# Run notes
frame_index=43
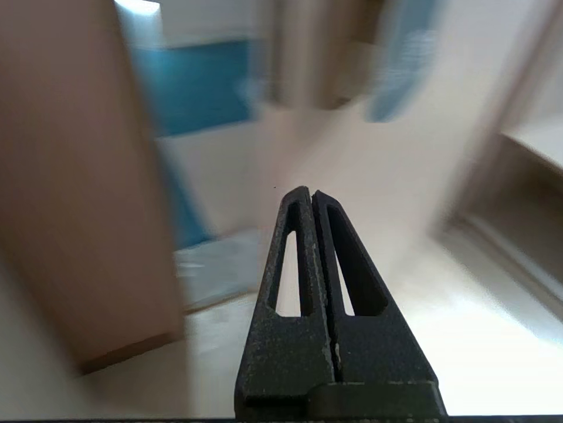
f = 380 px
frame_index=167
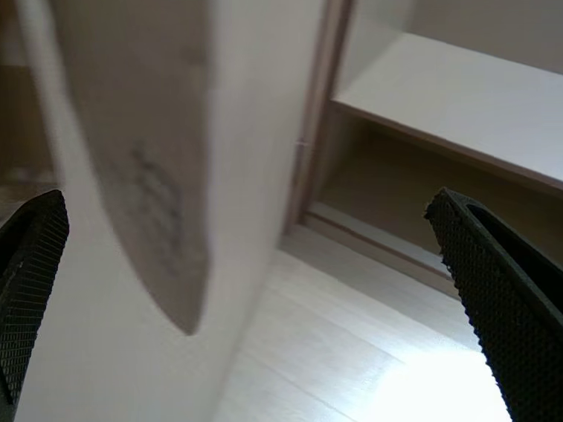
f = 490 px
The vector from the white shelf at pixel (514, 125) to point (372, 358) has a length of 2.0 ft.
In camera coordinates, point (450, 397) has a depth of 3.6 ft.
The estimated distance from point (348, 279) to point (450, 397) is 1.1 ft.
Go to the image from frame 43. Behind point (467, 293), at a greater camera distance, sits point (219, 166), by 1.8 ft.
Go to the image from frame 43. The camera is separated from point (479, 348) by 3.6 ft.
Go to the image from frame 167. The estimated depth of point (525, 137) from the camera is 3.7 ft.
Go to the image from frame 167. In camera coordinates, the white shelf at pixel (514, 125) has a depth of 3.8 ft.
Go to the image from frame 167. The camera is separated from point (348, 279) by 4.2 ft.
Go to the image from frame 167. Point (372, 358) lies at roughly 3.7 ft from the camera.
